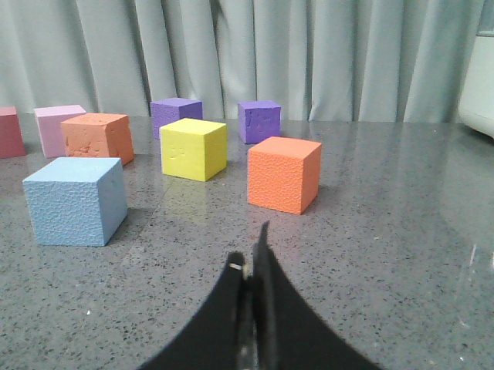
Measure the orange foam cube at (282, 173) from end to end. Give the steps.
Actual span ≈ 8.0 cm
Opposite edges: (278, 210), (286, 138)
Apparent span = √((286 − 278)² + (210 − 138)²) = 72 px
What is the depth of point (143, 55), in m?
0.75
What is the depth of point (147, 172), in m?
0.49
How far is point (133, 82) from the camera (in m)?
0.76
